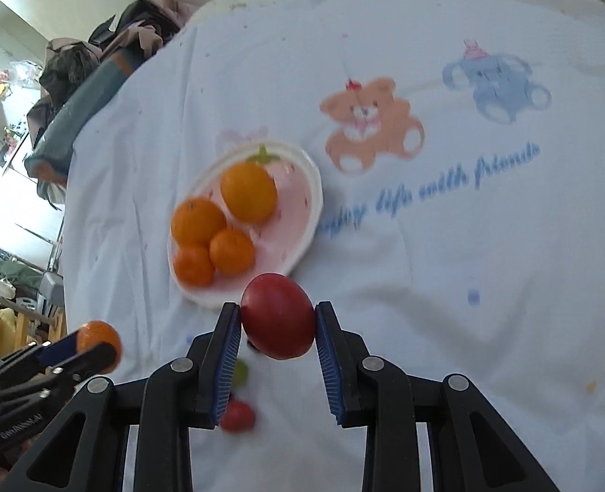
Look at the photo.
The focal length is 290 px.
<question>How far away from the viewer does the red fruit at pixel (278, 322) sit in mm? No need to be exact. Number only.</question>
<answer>110</answer>
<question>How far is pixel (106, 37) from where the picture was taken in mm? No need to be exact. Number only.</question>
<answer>769</answer>
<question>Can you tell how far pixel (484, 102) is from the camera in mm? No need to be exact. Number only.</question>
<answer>224</answer>
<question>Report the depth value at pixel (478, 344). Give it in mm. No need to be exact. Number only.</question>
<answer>168</answer>
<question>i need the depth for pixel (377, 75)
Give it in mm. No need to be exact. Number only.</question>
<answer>300</answer>
